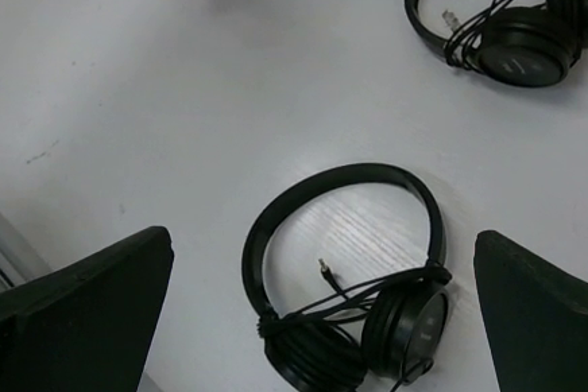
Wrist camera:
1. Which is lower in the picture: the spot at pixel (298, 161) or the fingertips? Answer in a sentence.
In the picture, the fingertips appear lower than the spot at pixel (298, 161).
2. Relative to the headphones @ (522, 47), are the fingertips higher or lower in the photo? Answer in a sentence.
In the photo, the fingertips appear lower than the headphones @ (522, 47).
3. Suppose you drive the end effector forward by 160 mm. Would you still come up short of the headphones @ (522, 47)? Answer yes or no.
yes
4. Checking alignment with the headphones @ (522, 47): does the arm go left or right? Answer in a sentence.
In the photo, the headphones @ (522, 47) is found to the right of the gripper.
